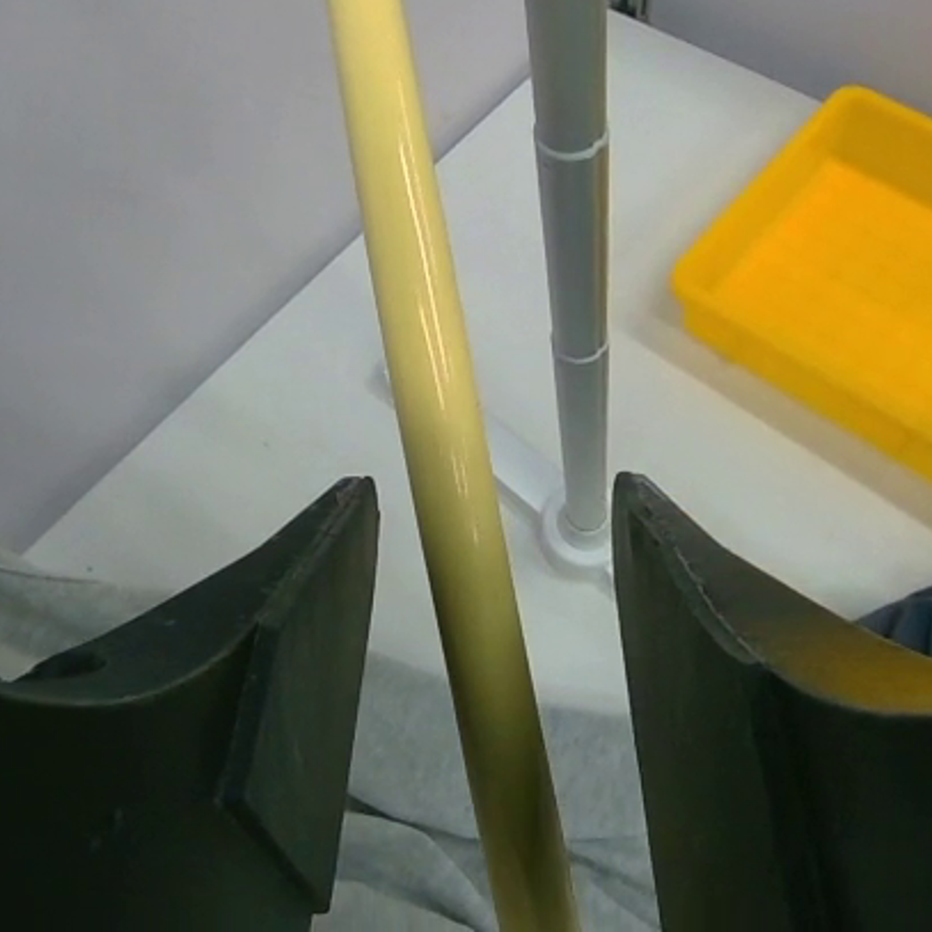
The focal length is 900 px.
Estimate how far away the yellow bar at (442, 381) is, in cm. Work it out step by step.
Actual size ≈ 1.1 cm
Edge pixels: (394, 391), (473, 376)
Apparent size = √((473 − 394)² + (391 − 376)²) = 80 px
Distance from the camera = focal length × actual size / apparent size = 900 × 1.1 / 80 = 12.4 cm
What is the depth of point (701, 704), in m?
0.085
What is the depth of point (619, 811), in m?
0.467
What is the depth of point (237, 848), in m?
0.074
